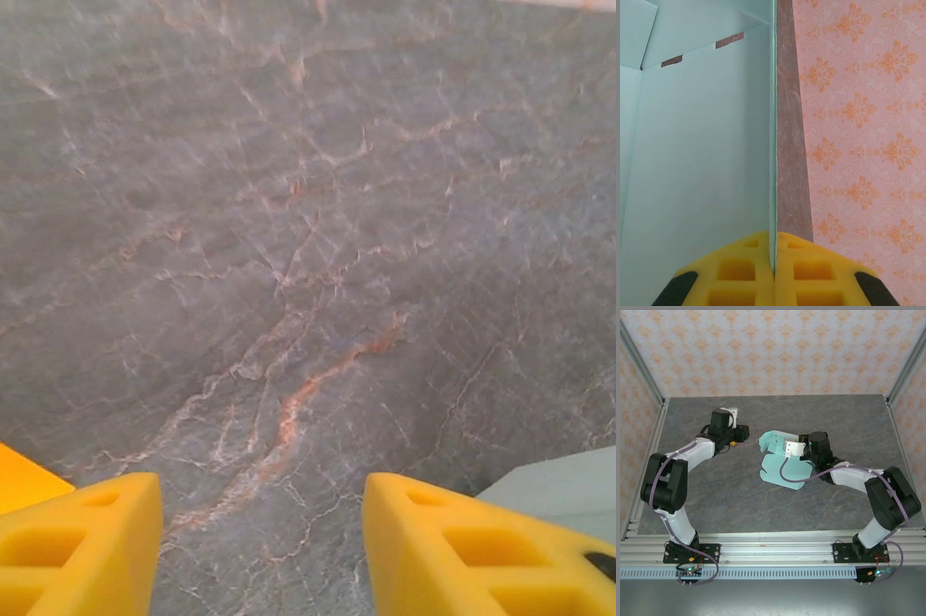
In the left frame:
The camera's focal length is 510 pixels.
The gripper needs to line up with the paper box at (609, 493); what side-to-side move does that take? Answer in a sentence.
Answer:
For the fingers to line up with the paper box at (609, 493), the hand should shift 0.103 m to the right.
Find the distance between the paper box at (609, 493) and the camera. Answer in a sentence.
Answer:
The camera depth at the paper box at (609, 493) is 0.148 m.
